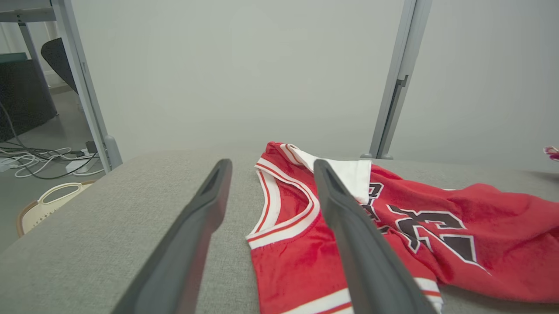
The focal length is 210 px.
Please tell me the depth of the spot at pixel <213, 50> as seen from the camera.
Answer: around 62.3 cm
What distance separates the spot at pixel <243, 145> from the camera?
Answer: around 74.9 cm
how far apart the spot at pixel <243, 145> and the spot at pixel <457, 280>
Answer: around 65.2 cm
